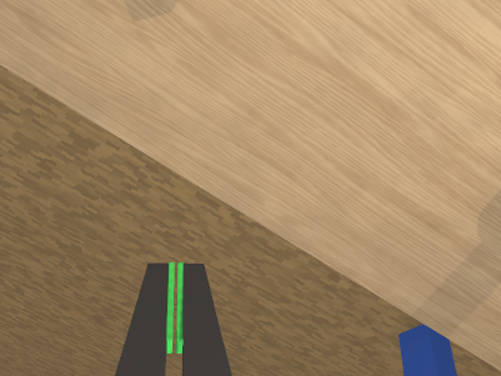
The distance separating the spot at pixel (86, 100) from the fingertips is 37.3 cm.
The z-distance from the camera to the spot at pixel (325, 130) is 44.0 cm.
The left-right offset of the spot at pixel (325, 130) with respect to the end effector is 12.8 cm right.
By my estimate, the spot at pixel (173, 91) is 44.6 cm from the camera.
To be in line with the spot at pixel (173, 91), the fingertips should slide 1.0 cm left.
